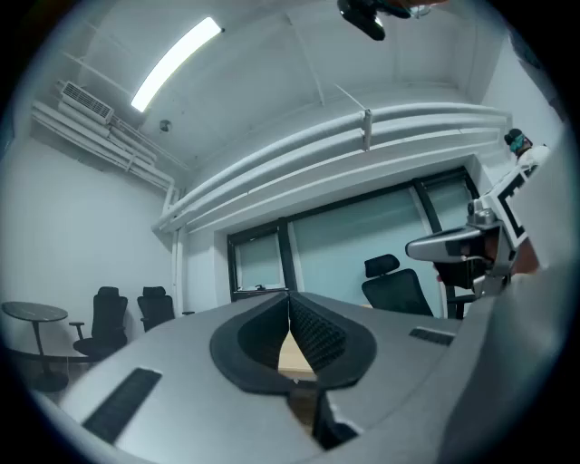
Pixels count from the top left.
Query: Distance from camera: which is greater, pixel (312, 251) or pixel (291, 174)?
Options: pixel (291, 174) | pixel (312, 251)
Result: pixel (312, 251)
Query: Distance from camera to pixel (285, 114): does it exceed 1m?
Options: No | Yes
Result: Yes
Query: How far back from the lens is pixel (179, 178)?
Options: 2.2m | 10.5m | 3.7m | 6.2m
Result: 2.2m
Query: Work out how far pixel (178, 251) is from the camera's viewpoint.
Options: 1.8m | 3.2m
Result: 1.8m
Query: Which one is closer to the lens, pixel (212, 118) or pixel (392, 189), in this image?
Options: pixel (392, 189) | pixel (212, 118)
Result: pixel (392, 189)
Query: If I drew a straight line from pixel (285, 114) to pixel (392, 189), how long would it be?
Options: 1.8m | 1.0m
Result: 1.8m
